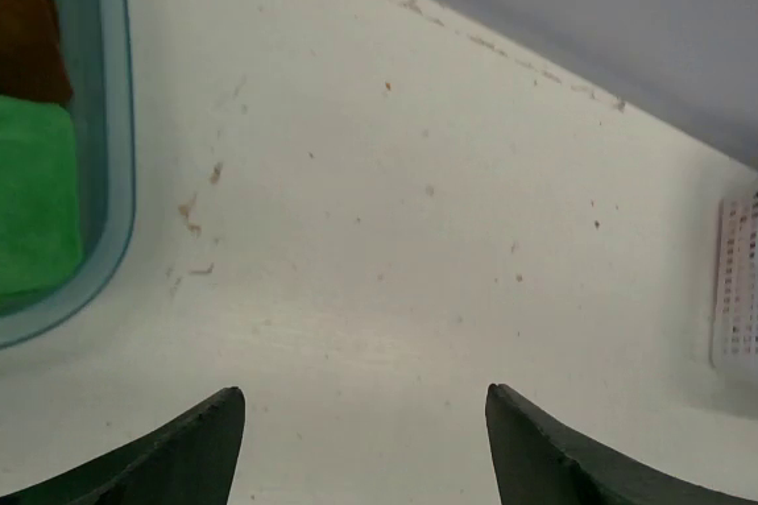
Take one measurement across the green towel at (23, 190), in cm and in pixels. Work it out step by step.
Actual size ~ 9.7 cm
Edges: (23, 102), (23, 293)
Size in pixels = 293 - 102 = 191 px
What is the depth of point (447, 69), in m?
0.42
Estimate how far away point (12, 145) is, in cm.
24.0
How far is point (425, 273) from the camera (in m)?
0.40
